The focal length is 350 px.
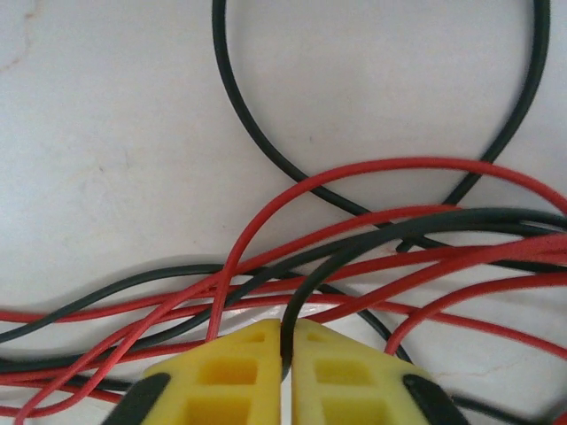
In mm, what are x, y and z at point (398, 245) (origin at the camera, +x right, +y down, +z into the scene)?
(35, 10, 104)

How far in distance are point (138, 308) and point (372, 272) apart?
79 mm

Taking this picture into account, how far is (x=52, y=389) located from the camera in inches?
5.06

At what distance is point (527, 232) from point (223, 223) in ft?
0.274

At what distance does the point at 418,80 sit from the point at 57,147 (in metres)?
0.106

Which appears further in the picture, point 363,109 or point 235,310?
point 235,310

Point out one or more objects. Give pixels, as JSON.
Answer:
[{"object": "cables", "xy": [398, 240]}]

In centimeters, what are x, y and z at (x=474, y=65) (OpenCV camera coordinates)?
(5.0, -3.8, 8.9)

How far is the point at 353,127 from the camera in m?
0.097

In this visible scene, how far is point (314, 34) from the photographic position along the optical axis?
9.0 centimetres

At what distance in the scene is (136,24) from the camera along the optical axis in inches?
3.64

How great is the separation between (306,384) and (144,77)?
0.288 ft

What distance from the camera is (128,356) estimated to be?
0.124m

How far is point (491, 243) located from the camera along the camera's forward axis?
0.104 m

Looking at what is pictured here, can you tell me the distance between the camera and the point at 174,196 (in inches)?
4.21

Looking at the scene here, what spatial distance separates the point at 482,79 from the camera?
0.296 ft

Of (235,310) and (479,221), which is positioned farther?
(235,310)
